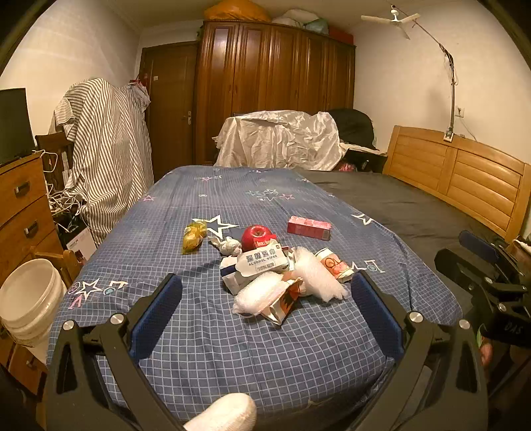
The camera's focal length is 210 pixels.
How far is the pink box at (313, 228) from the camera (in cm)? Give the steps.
Real size ≈ 13.2 cm
Edge pixels: (287, 223), (330, 232)
Apparent size = √((330 - 287)² + (232 - 223)²) = 44 px
Distance from the camera = focal length · real size / apparent size = 210 · 13.2 / 44 = 63.0 cm
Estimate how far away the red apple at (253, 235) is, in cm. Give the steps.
Real size ≈ 7.2 cm
Edge pixels: (242, 246), (264, 226)
Apparent size = √((264 - 242)² + (246 - 226)²) = 30 px
Distance from the camera = focal length · real size / apparent size = 210 · 7.2 / 30 = 50.4 cm
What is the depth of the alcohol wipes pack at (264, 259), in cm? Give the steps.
Real size ≈ 9.5 cm
Edge pixels: (239, 272), (283, 251)
Apparent size = √((283 - 239)² + (272 - 251)²) = 49 px
Distance from the camera = focal length · real size / apparent size = 210 · 9.5 / 49 = 40.7 cm
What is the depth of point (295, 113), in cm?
190.1
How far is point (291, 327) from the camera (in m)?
0.30
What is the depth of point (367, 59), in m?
1.71
